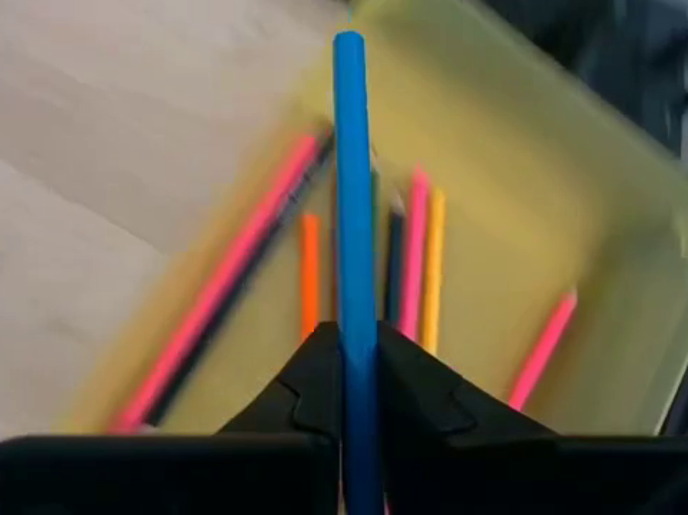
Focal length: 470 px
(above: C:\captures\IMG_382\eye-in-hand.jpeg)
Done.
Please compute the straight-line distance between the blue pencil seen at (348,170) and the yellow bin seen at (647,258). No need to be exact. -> Approximately 198 mm.
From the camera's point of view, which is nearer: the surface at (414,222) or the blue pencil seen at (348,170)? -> I'd say the blue pencil seen at (348,170).
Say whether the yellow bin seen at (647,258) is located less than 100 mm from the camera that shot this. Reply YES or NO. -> NO
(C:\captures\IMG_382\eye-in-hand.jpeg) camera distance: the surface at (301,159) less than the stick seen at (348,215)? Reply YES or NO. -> NO
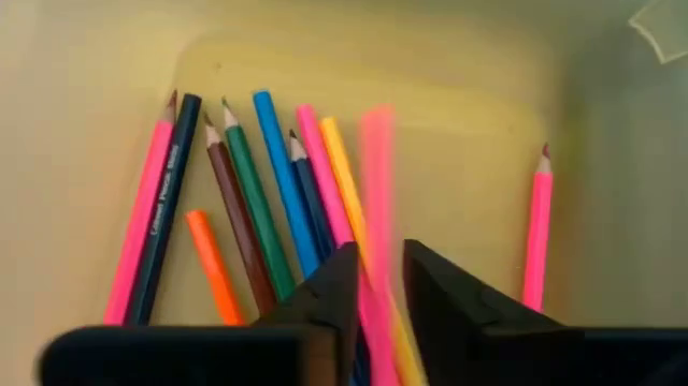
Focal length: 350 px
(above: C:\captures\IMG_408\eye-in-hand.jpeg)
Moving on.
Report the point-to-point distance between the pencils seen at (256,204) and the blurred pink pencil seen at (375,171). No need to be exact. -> 50 mm
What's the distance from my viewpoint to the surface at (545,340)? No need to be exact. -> The surface at (545,340) sits about 42 mm away.
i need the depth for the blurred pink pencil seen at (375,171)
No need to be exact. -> The camera is 145 mm from the blurred pink pencil seen at (375,171).
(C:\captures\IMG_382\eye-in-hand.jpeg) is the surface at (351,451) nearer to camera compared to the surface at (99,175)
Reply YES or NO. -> YES
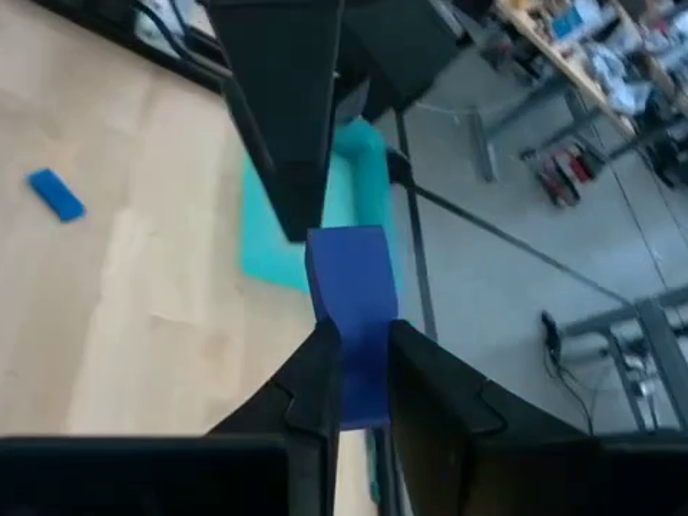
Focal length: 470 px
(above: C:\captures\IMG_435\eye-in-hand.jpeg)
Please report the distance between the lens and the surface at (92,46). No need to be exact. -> Maybe 484 mm.
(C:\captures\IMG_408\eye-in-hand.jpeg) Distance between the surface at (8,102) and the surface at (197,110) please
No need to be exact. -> It comes to 78 mm.
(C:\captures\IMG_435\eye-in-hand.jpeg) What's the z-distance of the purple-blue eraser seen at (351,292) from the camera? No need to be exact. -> The depth is 108 mm.
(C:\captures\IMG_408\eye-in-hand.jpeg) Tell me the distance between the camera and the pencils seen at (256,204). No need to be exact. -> It's 135 mm away.
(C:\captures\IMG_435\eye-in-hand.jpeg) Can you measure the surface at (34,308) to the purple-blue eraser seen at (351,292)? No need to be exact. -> 339 mm or so.
